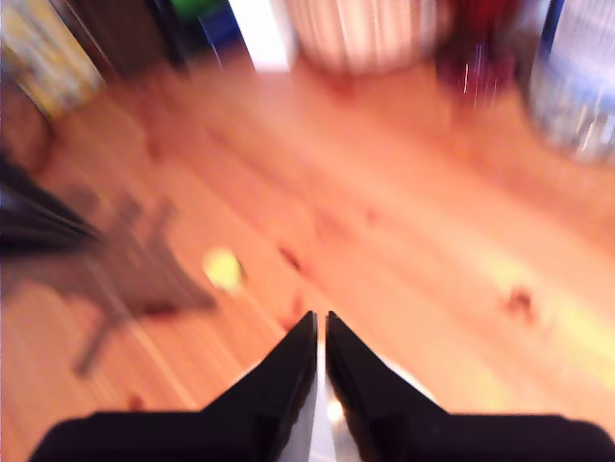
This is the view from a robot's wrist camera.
the spot at x=429, y=174 z distance from camera - 47 cm
estimated depth of the capsule at pixel x=222, y=268 - 43 cm
viewer distance to the spot at x=592, y=341 - 35 cm
